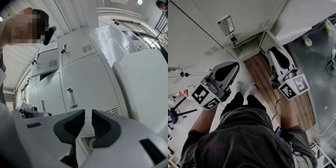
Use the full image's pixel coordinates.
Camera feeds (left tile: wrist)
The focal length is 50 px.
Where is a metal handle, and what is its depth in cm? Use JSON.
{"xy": [71, 97], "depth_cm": 25.4}
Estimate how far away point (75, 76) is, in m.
0.29
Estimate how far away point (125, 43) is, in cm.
35.3
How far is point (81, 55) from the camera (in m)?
0.32
